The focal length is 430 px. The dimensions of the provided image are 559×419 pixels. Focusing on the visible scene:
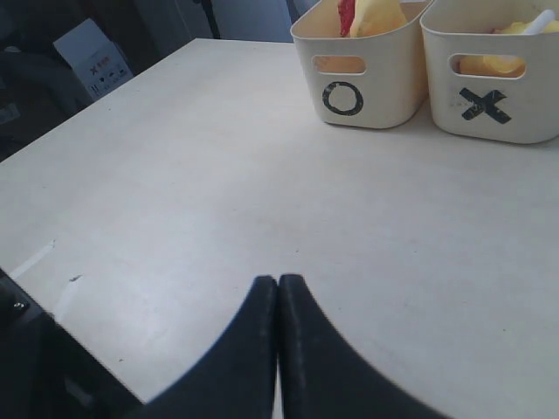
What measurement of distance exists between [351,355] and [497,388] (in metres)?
0.315

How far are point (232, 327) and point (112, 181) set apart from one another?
678mm

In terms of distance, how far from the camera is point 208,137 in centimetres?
73.4

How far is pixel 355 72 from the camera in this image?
577mm

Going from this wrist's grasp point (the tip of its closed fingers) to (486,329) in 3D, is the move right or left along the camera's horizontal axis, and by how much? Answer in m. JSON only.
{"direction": "right", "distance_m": 0.174}

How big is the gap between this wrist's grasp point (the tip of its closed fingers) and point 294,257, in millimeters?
359

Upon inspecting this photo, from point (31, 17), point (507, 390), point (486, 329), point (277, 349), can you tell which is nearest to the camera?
point (277, 349)

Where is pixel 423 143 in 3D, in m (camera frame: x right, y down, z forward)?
(0.190, -0.064, 0.565)

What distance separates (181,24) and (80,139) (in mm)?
1131

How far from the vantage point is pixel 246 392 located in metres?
0.065

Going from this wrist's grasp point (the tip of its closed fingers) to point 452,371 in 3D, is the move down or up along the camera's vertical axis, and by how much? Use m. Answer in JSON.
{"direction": "down", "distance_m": 0.110}

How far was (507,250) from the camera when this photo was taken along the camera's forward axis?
412 mm

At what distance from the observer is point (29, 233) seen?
65.9cm

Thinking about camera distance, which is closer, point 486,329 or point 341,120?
point 486,329

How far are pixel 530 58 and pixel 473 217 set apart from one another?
0.551 feet

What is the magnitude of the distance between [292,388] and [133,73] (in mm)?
1908

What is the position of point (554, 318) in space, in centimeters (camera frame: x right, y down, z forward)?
(22.5, 10.2, 35.3)

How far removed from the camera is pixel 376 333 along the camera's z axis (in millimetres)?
384

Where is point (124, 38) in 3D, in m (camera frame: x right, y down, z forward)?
(-0.646, -0.646, 1.827)

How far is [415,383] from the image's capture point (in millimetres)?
344

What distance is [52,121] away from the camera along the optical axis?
184.5 centimetres

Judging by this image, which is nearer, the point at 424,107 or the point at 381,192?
the point at 381,192

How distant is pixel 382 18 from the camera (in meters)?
0.587

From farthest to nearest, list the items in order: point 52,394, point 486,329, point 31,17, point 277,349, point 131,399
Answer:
point 31,17
point 52,394
point 131,399
point 486,329
point 277,349

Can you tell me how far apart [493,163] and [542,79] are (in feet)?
0.336

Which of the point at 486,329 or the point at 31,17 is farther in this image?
the point at 31,17

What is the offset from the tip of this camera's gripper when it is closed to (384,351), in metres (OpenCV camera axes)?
(0.092, 0.104, 0.250)
